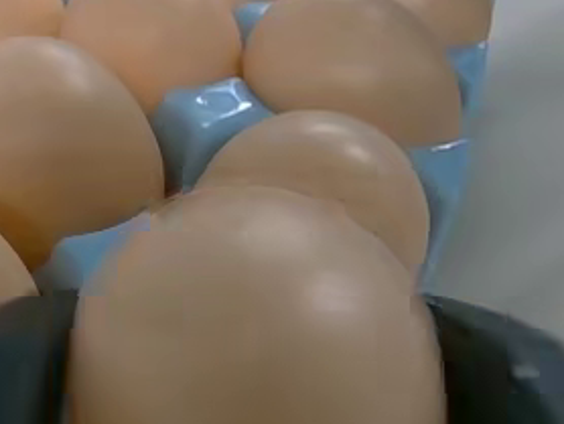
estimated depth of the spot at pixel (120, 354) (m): 0.076
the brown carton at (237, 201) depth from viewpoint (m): no brown carton visible
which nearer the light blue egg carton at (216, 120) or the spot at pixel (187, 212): spot at pixel (187, 212)
